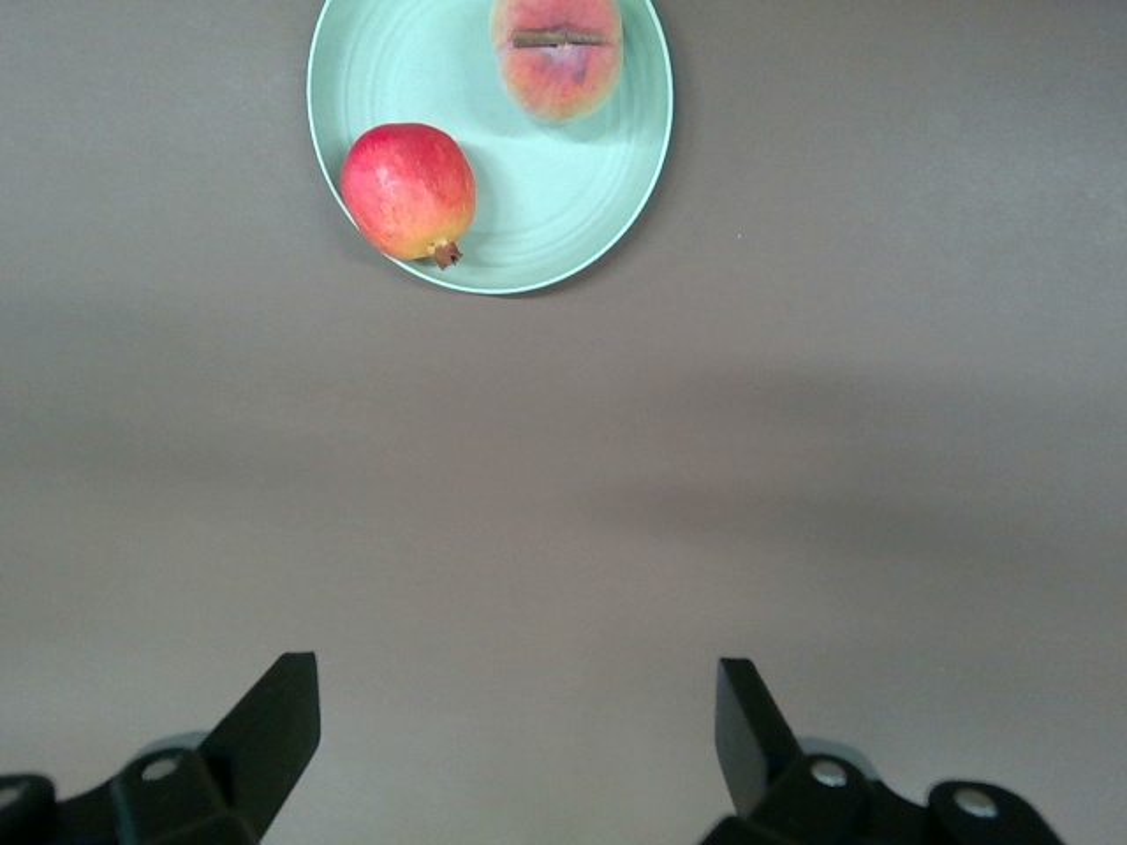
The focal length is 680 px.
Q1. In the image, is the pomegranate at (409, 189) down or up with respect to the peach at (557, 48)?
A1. down

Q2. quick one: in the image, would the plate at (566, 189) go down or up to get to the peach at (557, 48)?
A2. up

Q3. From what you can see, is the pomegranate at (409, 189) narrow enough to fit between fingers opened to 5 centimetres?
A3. no

